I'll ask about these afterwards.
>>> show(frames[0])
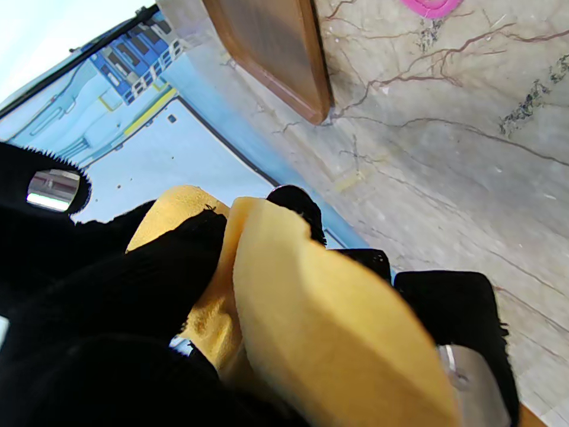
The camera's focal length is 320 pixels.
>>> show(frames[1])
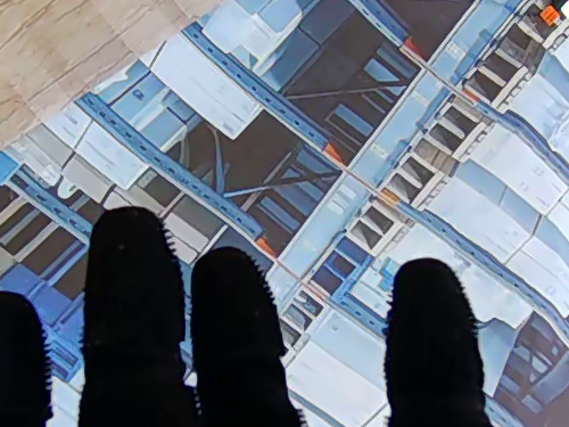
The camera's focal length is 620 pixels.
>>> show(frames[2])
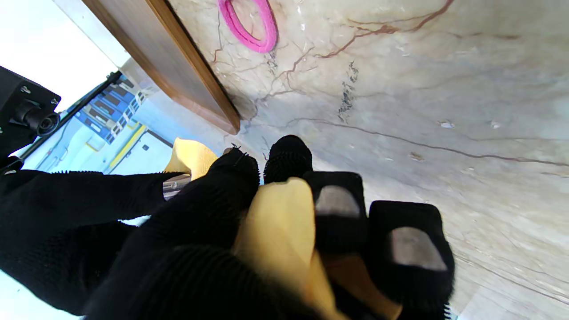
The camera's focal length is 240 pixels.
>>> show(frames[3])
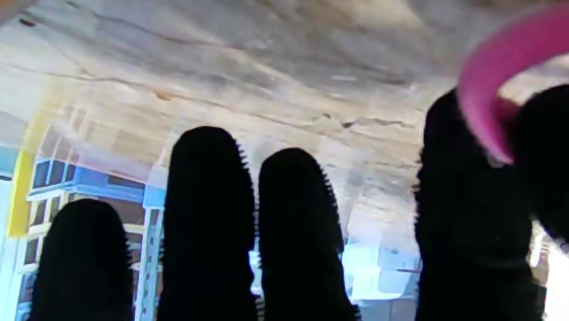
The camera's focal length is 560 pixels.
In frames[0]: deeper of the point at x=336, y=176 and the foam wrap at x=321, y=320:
the point at x=336, y=176
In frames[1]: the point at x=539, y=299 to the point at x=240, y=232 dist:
34.6 cm
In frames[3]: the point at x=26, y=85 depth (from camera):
20.2 cm
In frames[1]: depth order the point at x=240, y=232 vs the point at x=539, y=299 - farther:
the point at x=539, y=299
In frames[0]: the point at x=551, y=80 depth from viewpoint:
12.1 cm
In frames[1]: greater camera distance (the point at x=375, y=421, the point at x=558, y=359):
the point at x=558, y=359
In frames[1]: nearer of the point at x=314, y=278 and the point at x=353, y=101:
the point at x=314, y=278
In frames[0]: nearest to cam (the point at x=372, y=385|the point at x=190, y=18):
the point at x=372, y=385
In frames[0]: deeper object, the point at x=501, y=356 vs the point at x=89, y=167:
the point at x=89, y=167
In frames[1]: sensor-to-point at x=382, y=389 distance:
53.7 cm
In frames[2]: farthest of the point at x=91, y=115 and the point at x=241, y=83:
the point at x=91, y=115
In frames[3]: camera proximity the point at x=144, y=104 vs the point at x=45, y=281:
the point at x=45, y=281
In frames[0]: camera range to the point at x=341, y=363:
6.3 cm
